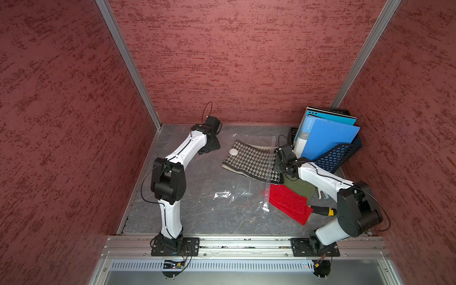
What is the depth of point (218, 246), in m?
0.770
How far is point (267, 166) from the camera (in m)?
0.969
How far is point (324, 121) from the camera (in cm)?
83.8
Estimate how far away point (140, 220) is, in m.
0.829
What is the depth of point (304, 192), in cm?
90.4
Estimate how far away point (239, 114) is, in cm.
118.6
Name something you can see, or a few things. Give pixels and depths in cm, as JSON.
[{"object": "aluminium front rail", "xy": [212, 247], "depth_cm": 76.5}, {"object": "teal notebook", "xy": [319, 112], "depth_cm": 87.8}]
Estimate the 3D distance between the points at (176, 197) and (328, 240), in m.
0.547
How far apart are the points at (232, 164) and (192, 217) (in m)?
0.343
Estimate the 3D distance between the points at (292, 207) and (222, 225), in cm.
34.9
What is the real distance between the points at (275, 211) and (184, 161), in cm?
56.0
